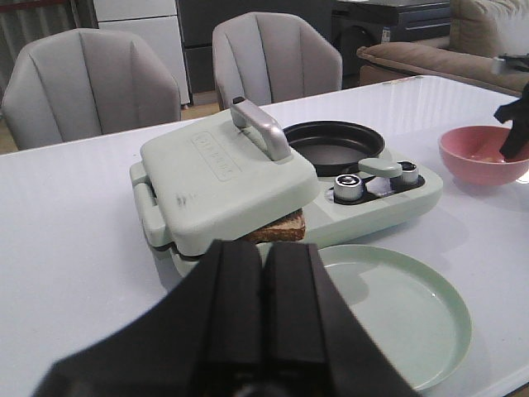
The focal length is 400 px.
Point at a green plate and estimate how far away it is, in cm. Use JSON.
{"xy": [416, 316], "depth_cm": 39.5}
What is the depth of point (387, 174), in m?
0.46
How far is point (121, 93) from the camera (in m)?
1.28
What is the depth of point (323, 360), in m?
0.07
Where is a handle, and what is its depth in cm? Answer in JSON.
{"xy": [246, 112], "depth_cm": 48.4}
